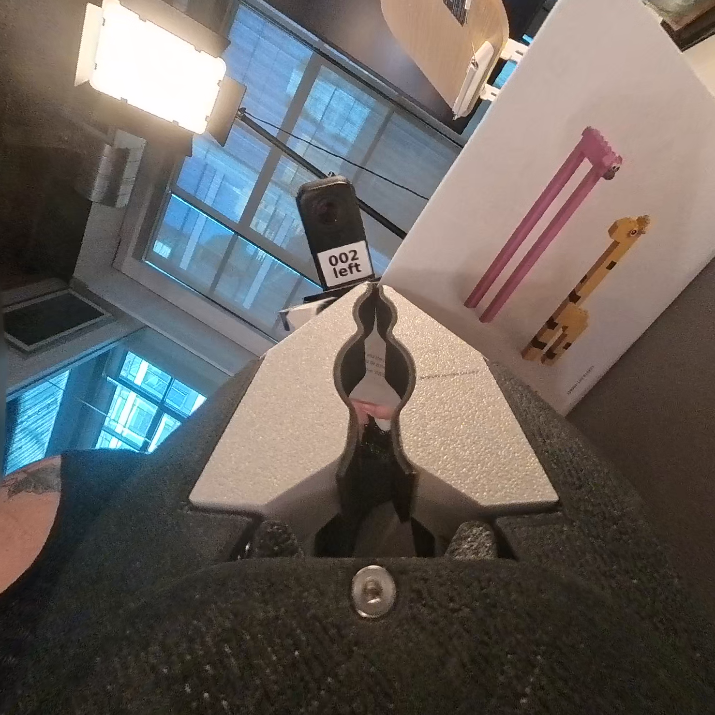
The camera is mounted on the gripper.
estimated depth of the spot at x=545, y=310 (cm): 16.9
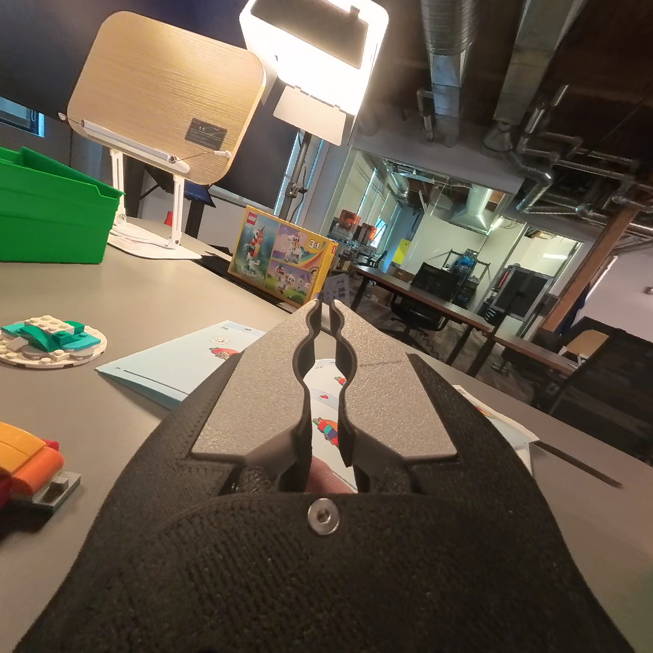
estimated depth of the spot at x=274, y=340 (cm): 10.3
